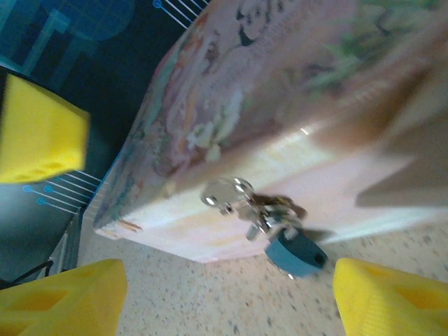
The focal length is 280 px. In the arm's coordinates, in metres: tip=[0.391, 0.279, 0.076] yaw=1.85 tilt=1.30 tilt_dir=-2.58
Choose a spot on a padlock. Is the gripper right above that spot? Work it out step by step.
Padlock: at (298, 253)
Where the gripper would land: (331, 309)
Error right in the picture: about 0.003 m
Error up in the picture: about 0.018 m
Picture right, in the arm's axes = (cos(yaw), sin(yaw)) = (cos(1.85), sin(1.85)) = (-0.276, 0.961)
Picture up, in the arm's axes = (-sin(yaw), cos(yaw)) = (-0.961, -0.276)
Move = error right * picture right + error up * picture up = 0.003 * (-0.276, 0.961) + 0.018 * (-0.961, -0.276) = (-0.018, -0.002) m
Goal = tip + move = (0.391, 0.279) + (-0.018, -0.002) = (0.373, 0.277) m
Distance to move = sqrt((-0.018)^2 + (-0.002)^2) = 0.018 m
Lined up (within 0.02 m)? 0.018 < 0.02, so yes
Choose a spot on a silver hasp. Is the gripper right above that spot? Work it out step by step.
Silver hasp: at (234, 198)
Where the gripper would land: (331, 309)
Error right in the picture: about 0.010 m (measured in the arm's xy plane; from this camera angle, the point appears left of the landing spot)
Error up in the picture: about 0.023 m
Picture right, in the arm's axes = (cos(yaw), sin(yaw)) = (cos(1.85), sin(1.85)) = (-0.276, 0.961)
Picture up, in the arm's axes = (-sin(yaw), cos(yaw)) = (-0.961, -0.276)
Move = error right * picture right + error up * picture up = 0.010 * (-0.276, 0.961) + 0.023 * (-0.961, -0.276) = (-0.025, 0.003) m
Goal = tip + move = (0.391, 0.279) + (-0.025, 0.003) = (0.366, 0.282) m
Distance to move = sqrt((-0.025)^2 + 0.003^2) = 0.025 m
Lined up (within 0.02 m)? 0.025 >= 0.02, so no
